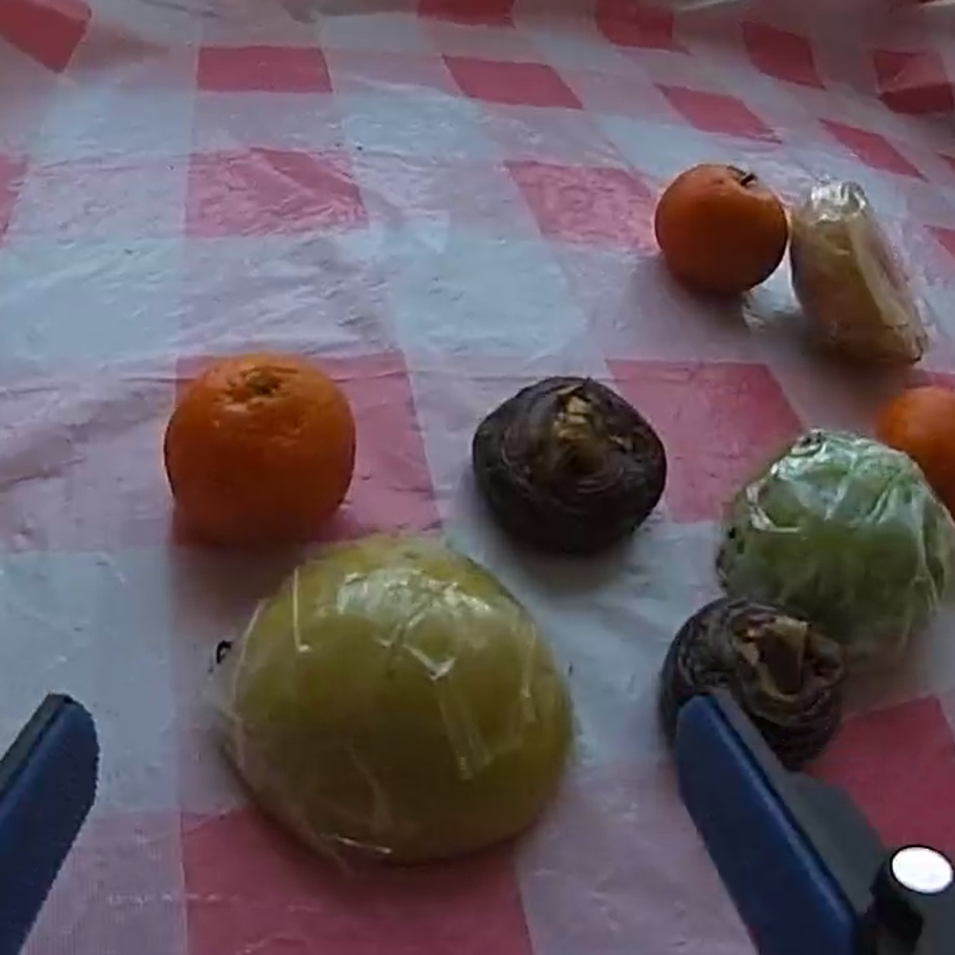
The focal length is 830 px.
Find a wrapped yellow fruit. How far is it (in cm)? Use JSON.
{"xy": [396, 698], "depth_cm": 12.3}
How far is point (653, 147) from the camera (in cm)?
32.2
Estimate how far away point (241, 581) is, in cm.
16.3
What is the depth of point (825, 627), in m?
0.15
